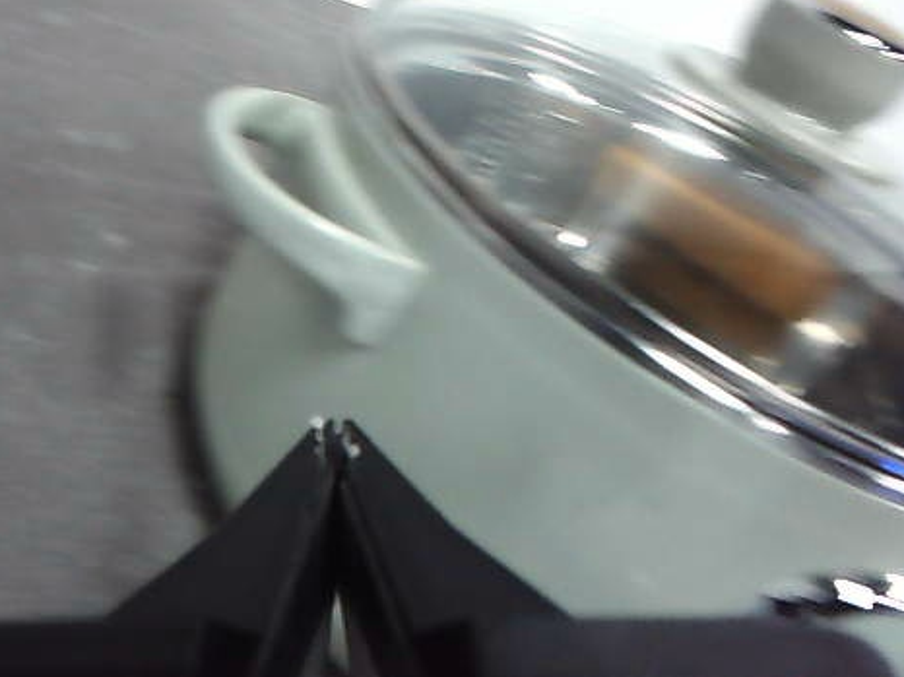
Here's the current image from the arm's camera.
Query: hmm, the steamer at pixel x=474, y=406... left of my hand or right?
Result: right
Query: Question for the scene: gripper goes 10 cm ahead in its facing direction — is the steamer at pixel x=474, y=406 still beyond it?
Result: no
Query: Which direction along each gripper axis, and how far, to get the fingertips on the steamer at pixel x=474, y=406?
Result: right: 3.0 cm, down: 2.2 cm, forward: 5.4 cm
